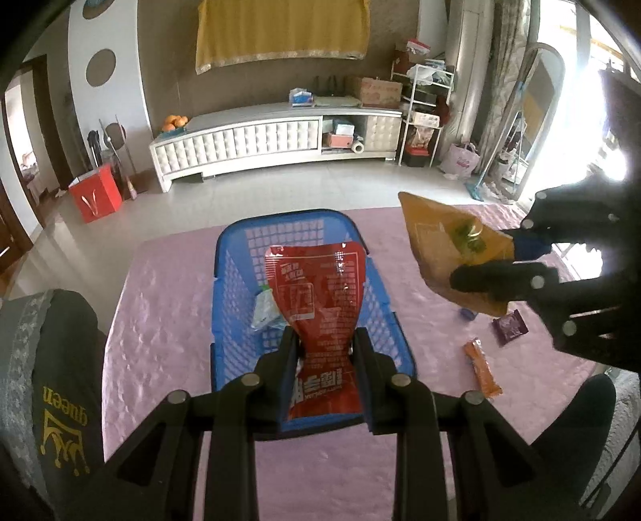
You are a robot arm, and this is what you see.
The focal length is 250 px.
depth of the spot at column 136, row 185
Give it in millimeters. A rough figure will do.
1351

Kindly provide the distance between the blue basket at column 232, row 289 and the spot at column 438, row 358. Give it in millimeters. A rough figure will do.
303

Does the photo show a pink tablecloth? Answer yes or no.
yes

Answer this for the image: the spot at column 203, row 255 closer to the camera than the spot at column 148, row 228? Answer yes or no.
yes

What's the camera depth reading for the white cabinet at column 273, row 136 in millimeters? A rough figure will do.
1323

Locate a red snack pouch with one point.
column 317, row 289

